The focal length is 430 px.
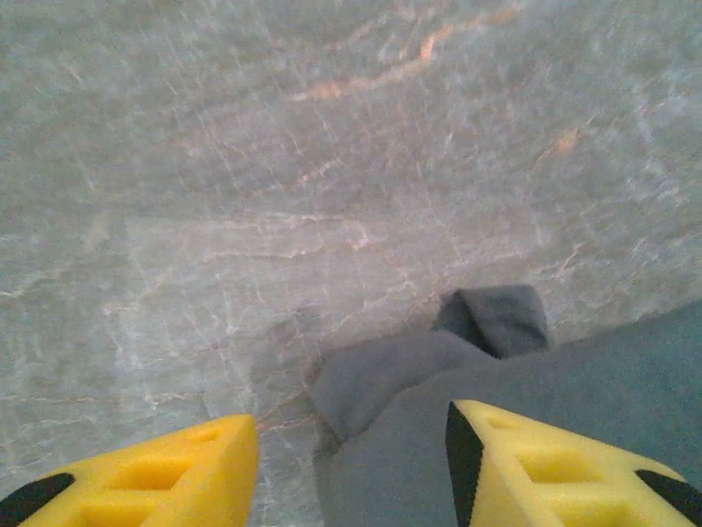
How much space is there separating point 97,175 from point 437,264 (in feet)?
0.692

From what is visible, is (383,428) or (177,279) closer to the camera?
(383,428)

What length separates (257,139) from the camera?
0.876 feet

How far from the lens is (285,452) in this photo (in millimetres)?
242

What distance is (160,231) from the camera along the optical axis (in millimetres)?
252

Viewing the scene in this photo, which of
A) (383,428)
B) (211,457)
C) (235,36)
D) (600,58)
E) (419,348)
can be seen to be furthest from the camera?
(600,58)

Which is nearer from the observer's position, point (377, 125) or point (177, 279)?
point (177, 279)

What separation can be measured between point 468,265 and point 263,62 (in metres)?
0.184

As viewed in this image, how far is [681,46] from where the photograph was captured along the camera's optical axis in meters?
0.313

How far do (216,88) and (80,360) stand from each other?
0.588 ft

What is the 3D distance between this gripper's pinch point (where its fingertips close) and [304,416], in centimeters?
16.3

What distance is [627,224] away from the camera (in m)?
0.287

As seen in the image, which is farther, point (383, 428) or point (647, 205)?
point (647, 205)

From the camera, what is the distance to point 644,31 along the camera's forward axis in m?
0.312

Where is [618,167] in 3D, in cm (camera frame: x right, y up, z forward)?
(18.7, 6.6, 29.3)

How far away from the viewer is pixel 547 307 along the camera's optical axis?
0.272 metres

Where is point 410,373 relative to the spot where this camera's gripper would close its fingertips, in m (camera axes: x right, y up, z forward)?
(0.035, -0.027, 0.148)

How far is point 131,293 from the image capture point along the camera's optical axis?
0.245 metres

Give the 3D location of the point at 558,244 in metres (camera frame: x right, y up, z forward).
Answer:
(0.139, 0.013, 0.279)

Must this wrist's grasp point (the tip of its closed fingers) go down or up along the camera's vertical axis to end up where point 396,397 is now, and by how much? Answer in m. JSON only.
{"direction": "down", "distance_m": 0.037}

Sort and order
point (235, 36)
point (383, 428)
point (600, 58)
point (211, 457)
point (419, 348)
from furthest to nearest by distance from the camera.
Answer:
point (600, 58) > point (235, 36) > point (419, 348) > point (383, 428) > point (211, 457)

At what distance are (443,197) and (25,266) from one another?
0.818 feet

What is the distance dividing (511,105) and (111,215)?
0.868ft

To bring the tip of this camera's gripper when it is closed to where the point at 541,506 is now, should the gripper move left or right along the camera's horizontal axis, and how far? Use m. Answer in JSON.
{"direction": "right", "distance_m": 0.024}

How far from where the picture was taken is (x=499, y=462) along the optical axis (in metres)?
0.066

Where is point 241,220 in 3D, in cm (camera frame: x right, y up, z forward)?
(-6.2, 2.7, 25.9)

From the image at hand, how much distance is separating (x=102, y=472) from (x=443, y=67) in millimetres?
296
